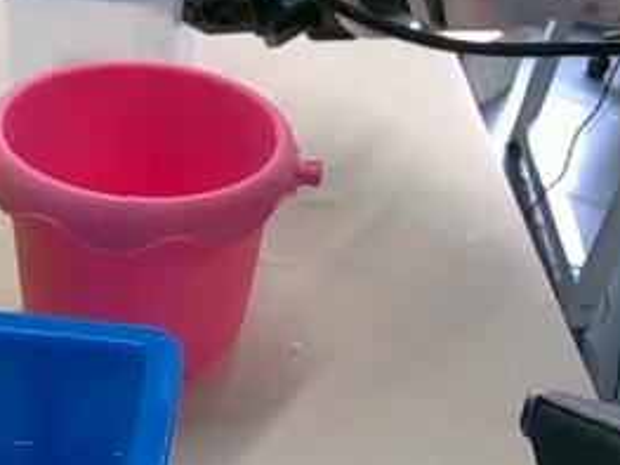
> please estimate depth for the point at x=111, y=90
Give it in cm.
Roughly 39 cm.
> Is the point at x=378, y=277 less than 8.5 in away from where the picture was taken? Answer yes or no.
No.
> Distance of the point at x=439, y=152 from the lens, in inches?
Roughly 23 in.
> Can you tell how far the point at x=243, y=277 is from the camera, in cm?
Roughly 36 cm.
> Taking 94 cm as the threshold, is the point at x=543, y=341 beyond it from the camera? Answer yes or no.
No.
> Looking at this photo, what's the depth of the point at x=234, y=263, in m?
Roughly 0.35 m.
